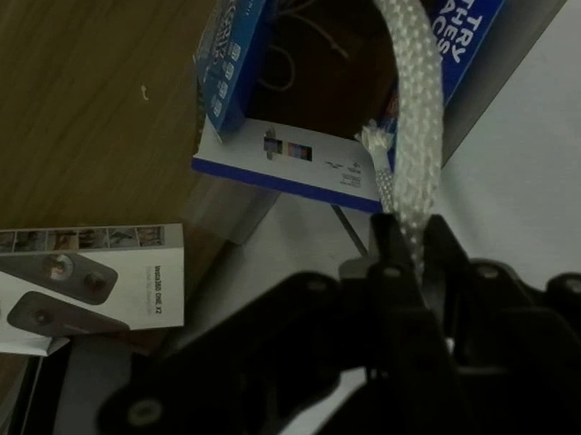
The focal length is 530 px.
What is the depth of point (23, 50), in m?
0.528
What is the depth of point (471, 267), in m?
0.130
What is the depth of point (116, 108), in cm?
57.6
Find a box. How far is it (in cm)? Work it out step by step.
Position in the image: (65, 282)
Edge pixels: (66, 228), (70, 335)
Apparent size = sqrt((70 - 66)^2 + (335 - 228)^2) = 107 px
Actual size ≈ 12.2 cm
Distance from the camera = focal length * actual size / apparent size = 530 * 12.2 / 107 = 60.4 cm
